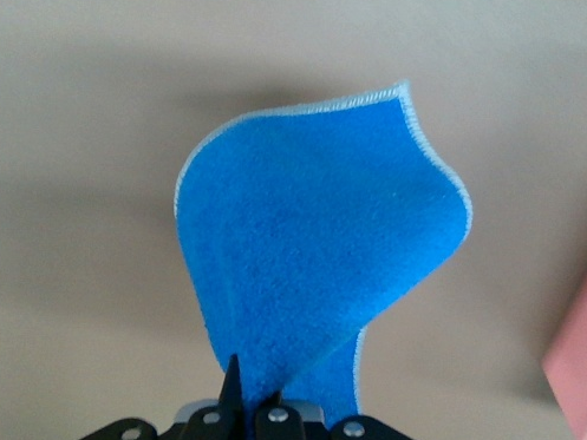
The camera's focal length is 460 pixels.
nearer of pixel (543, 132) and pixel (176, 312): pixel (543, 132)
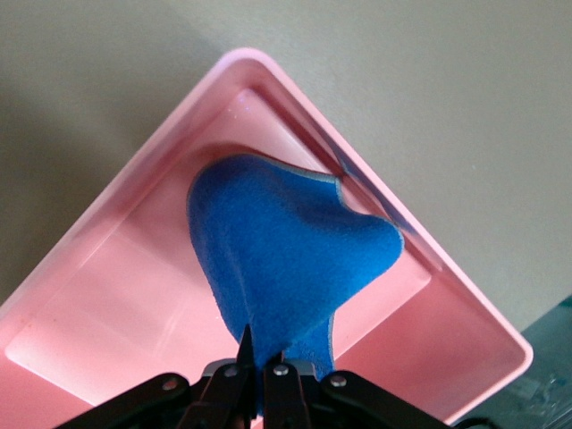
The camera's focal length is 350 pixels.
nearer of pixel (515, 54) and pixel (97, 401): pixel (515, 54)
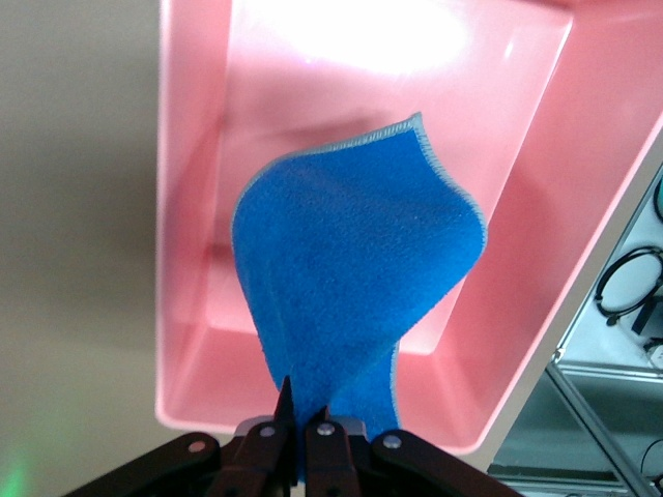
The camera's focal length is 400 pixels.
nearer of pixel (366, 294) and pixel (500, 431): pixel (366, 294)
